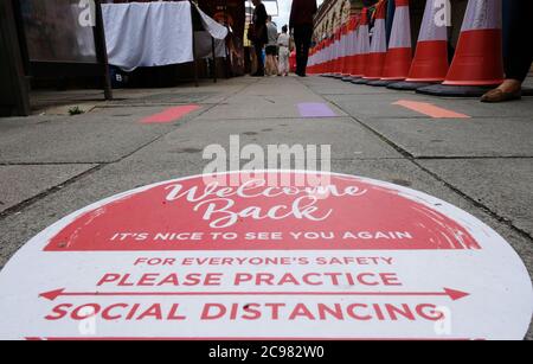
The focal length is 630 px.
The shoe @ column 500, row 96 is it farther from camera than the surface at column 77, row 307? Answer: Yes
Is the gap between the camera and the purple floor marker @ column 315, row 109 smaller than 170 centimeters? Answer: No
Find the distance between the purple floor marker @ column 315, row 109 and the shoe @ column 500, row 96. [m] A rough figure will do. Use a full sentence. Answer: The straight-line distance between the purple floor marker @ column 315, row 109 and the shoe @ column 500, row 96 is 0.93 meters.
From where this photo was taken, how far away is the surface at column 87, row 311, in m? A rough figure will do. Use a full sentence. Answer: From where the picture was taken, the surface at column 87, row 311 is about 1.44 meters away.
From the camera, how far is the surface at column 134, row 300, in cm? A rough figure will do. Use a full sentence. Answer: The distance from the camera to the surface at column 134, row 300 is 145 centimeters.
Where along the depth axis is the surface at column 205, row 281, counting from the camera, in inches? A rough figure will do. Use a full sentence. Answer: The surface at column 205, row 281 sits 59 inches from the camera.
